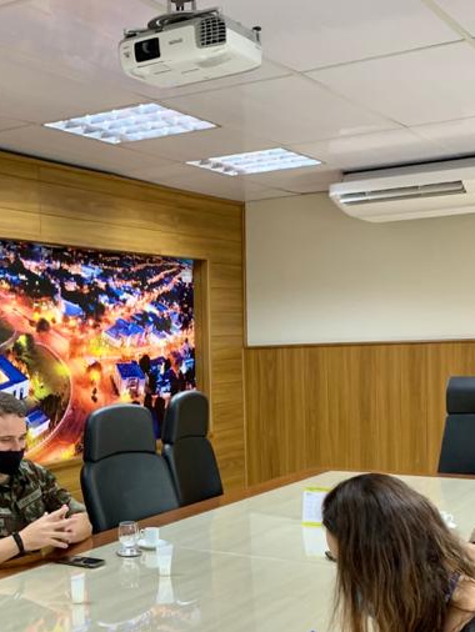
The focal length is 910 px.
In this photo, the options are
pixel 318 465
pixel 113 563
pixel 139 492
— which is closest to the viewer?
pixel 113 563

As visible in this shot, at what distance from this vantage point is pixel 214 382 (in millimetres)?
7245

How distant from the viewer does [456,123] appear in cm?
515

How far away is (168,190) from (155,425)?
5.64 feet

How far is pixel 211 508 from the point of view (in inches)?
155

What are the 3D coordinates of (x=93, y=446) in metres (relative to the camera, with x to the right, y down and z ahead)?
(-0.60, 0.54, 3.71)

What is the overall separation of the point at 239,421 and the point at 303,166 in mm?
2345

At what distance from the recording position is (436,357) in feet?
22.6

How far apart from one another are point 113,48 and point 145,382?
11.1ft

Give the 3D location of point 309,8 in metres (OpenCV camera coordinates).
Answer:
(0.23, -1.03, 3.24)

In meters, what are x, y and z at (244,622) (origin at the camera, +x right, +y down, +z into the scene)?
(0.02, 0.80, 2.32)

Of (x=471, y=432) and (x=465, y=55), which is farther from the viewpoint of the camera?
(x=471, y=432)

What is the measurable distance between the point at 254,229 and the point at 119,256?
1638mm

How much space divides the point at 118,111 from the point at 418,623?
3589 mm

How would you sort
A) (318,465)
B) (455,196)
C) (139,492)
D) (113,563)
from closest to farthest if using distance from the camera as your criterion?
(113,563)
(139,492)
(455,196)
(318,465)

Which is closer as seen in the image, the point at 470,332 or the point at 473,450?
the point at 473,450

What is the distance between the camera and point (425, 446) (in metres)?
6.86

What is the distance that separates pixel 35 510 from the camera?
10.7 feet

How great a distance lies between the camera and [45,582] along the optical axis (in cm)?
267

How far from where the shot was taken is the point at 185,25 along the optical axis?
2.64 meters

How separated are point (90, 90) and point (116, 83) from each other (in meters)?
0.16

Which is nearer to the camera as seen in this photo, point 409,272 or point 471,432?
point 471,432

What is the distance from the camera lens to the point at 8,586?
2619 millimetres
